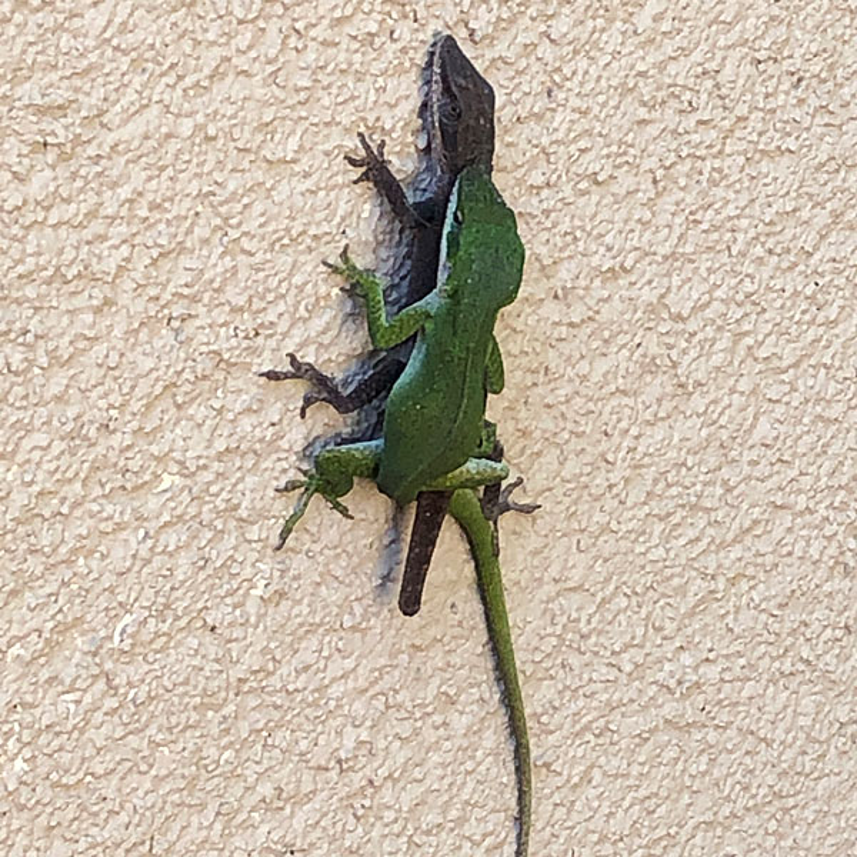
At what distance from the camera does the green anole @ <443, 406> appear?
Approximately 13.8 in.
